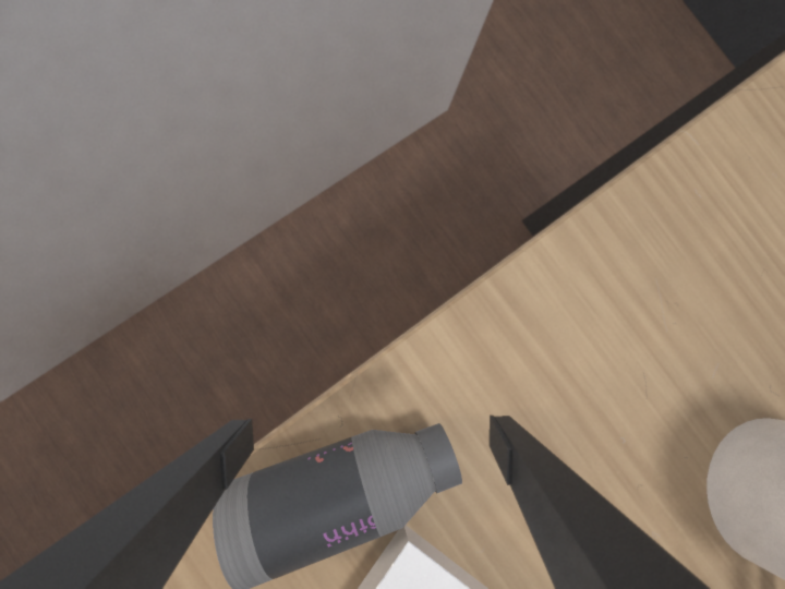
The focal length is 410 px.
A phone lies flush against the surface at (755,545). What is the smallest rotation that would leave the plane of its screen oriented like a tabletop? 89 deg
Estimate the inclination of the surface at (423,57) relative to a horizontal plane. 90 deg
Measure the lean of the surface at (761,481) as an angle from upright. 0 deg
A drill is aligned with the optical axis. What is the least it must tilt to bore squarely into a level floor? 9 deg
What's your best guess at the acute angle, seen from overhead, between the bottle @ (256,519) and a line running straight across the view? 18 deg
